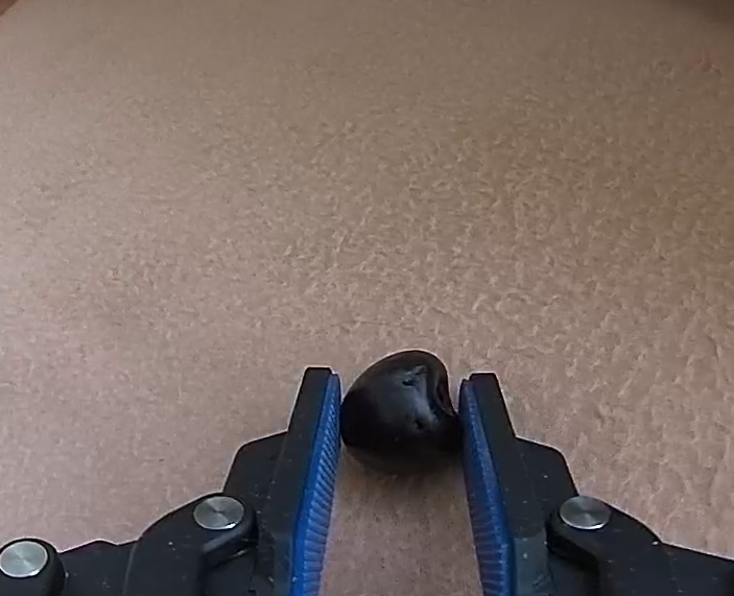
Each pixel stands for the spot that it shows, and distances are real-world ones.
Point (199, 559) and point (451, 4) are 179 millimetres apart.
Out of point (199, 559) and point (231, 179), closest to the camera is point (199, 559).
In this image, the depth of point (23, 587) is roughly 66 millimetres.
